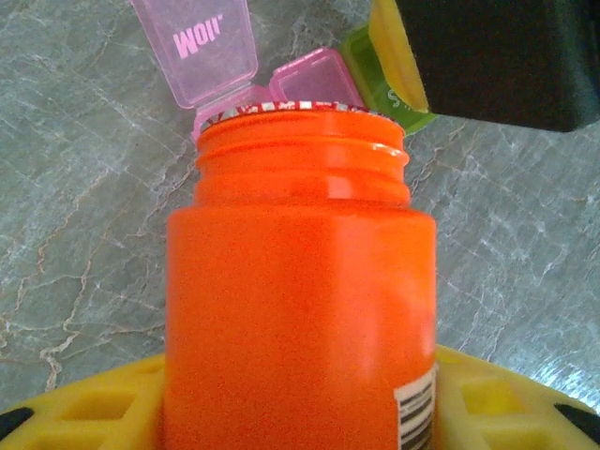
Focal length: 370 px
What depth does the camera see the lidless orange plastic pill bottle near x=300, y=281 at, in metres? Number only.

0.053

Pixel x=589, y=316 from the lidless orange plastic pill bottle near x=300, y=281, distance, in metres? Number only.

0.224

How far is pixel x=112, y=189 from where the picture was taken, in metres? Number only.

0.129

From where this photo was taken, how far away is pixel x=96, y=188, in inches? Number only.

5.0

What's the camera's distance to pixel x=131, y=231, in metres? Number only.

0.132

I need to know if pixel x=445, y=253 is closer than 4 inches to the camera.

No

